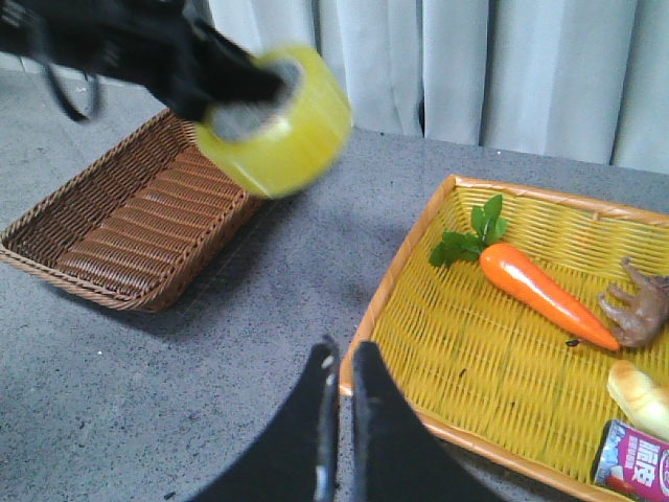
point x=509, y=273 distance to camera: 49 cm
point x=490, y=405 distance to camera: 43 cm
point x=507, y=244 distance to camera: 51 cm
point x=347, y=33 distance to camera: 66 cm
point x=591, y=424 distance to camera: 41 cm
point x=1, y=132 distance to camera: 89 cm
